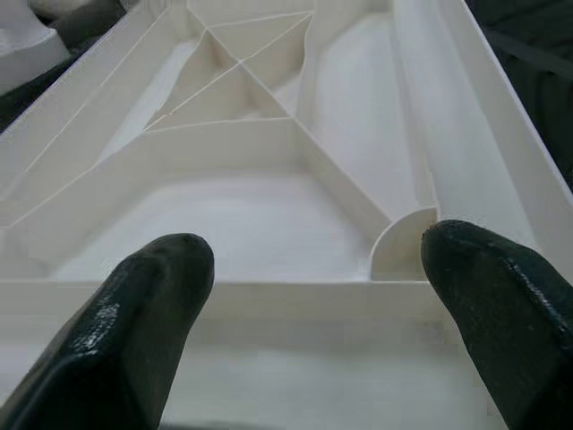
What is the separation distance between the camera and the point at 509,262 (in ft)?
0.223

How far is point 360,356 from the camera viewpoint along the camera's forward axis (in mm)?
119

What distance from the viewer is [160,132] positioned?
0.188 m

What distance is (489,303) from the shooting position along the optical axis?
7.2 cm

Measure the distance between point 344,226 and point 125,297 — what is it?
0.102m

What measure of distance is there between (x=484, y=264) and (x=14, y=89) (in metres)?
0.388

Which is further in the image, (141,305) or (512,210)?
(512,210)

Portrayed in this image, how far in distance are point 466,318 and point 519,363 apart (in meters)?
0.016

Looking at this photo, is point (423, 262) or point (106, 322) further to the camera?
point (423, 262)

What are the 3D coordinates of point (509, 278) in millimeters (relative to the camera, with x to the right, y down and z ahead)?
(39, 12, 66)

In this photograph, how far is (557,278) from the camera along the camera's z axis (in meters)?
0.064

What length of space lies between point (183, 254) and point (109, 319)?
0.025 m

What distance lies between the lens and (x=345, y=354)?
120mm

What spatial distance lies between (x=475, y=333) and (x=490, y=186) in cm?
8.3

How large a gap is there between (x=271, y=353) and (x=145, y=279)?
0.069 m

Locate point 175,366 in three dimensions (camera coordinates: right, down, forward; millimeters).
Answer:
(-28, 37, 84)

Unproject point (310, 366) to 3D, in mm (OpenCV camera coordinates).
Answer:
(5, 52, 120)

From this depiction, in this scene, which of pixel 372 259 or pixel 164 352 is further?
pixel 372 259

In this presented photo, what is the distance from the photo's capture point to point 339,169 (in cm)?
15.3

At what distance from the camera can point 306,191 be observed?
171mm

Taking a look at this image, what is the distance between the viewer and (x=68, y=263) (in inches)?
6.85
